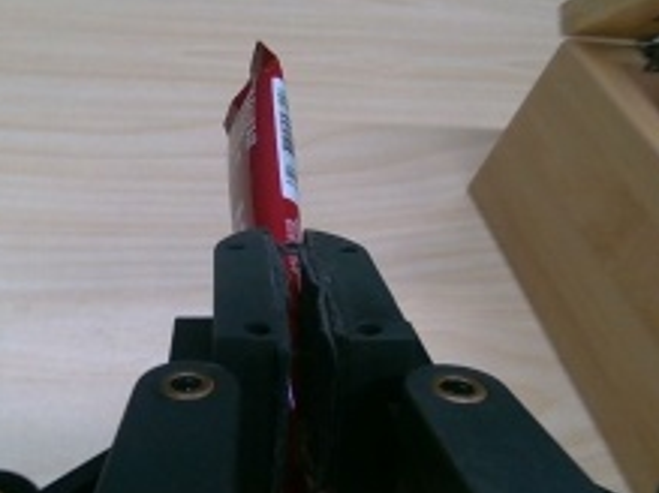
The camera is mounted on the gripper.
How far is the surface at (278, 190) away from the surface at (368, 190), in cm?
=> 16.3cm
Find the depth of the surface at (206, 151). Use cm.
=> About 25.9cm.
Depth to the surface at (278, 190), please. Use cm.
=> Roughly 11.1cm from the viewpoint.
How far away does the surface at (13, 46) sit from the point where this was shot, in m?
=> Looks like 0.268m.
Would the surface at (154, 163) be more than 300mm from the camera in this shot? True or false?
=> False
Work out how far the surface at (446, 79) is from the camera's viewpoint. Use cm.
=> 34.6cm, roughly.
